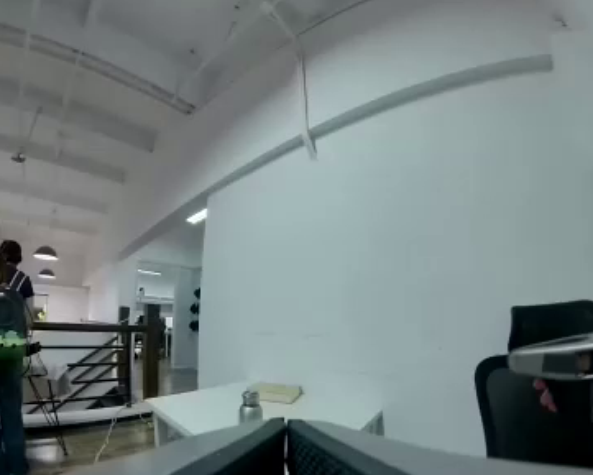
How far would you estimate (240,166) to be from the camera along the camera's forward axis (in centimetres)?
175.7

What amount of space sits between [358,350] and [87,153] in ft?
15.877

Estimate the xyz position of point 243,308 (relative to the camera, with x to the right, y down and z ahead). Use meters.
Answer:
(-0.323, 0.425, 1.447)

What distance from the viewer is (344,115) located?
4.337ft

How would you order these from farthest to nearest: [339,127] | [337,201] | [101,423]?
[101,423]
[339,127]
[337,201]

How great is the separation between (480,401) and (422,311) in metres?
0.386

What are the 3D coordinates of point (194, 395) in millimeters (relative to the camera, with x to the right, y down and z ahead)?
(-480, 717, 941)

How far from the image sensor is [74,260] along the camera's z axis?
530.6 cm

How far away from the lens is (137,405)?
2067 millimetres

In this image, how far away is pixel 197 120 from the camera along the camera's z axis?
8.383 ft

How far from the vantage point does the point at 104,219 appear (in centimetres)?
495.0

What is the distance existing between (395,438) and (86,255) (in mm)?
7646

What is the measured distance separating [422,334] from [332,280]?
0.465 meters

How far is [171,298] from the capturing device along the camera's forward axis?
18.347ft

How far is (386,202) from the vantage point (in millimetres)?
1088

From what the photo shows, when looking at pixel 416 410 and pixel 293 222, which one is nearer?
pixel 416 410

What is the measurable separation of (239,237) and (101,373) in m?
2.464

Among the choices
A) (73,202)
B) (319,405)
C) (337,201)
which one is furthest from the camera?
(73,202)

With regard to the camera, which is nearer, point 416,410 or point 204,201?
point 416,410

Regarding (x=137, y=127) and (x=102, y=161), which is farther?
(x=102, y=161)

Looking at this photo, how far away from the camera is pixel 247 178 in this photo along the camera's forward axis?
177.2cm

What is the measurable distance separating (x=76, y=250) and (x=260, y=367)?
7048 millimetres

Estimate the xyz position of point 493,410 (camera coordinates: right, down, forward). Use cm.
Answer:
(58.9, 46.1, 49.8)
